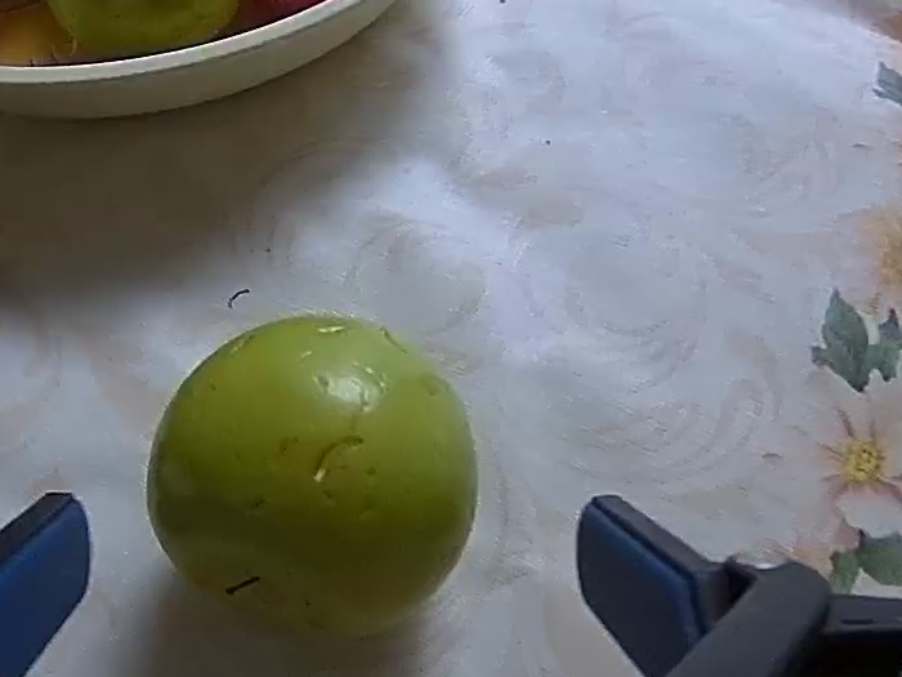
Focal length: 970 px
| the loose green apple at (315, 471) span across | 0.045 m |
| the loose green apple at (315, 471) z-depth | 0.120 m |
